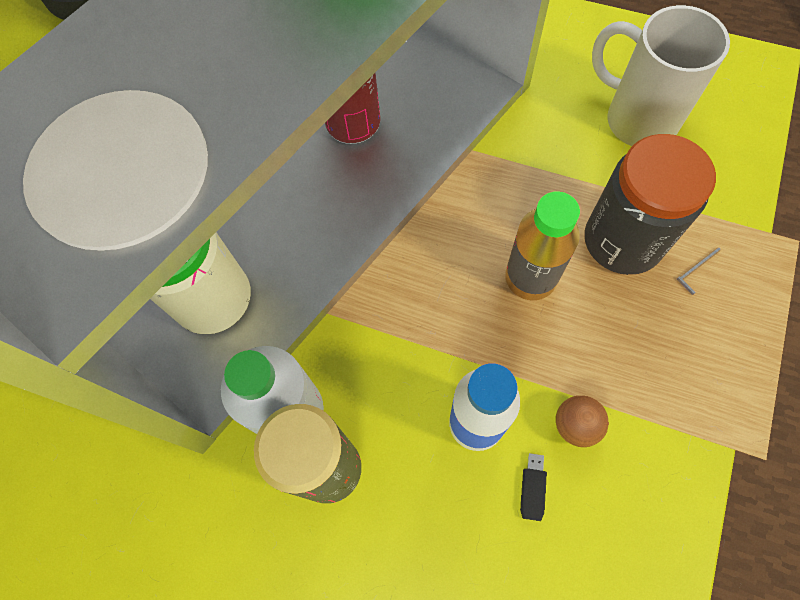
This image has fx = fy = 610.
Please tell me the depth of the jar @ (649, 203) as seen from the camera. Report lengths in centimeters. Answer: 43.7cm
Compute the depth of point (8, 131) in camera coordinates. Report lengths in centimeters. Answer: 33.6cm
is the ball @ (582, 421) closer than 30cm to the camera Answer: No
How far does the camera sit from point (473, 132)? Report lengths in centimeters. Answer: 58.2cm
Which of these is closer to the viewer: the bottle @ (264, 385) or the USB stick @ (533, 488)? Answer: The bottle
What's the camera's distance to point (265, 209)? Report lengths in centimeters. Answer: 56.1cm
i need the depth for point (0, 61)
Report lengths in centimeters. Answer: 65.7cm
